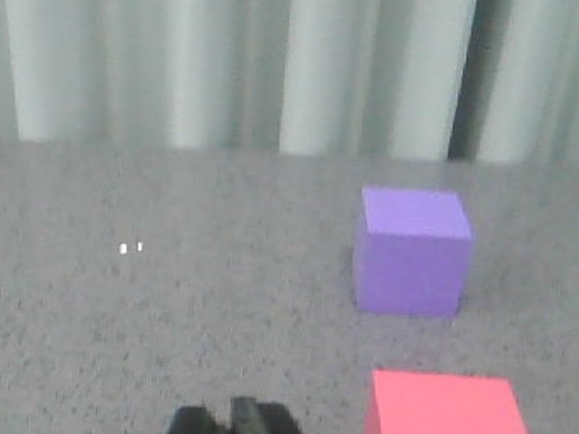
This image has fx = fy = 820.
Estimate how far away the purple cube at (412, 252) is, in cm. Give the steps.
Actual span ~ 7.8 cm
Opposite edges: (408, 312), (417, 190)
Span in the image = sqrt((417 - 408)**2 + (312 - 190)**2) = 122 px
Depth = focal length * actual span / span in the image = 820 * 7.8 / 122 = 52.4 cm
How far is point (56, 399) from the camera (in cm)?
43.8
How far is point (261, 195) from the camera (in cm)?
64.8
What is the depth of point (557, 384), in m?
0.463
